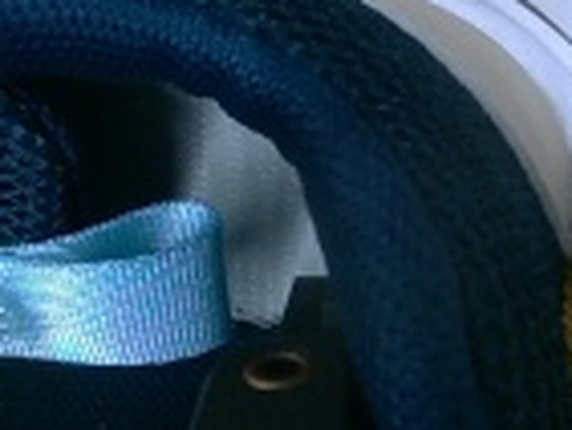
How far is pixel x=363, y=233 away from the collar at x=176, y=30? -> 23 mm
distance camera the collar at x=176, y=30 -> 77 mm
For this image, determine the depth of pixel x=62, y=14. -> 77 mm
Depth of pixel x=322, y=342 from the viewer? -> 79 mm
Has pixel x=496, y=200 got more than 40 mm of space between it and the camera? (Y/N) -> Y
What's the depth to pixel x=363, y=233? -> 73 mm
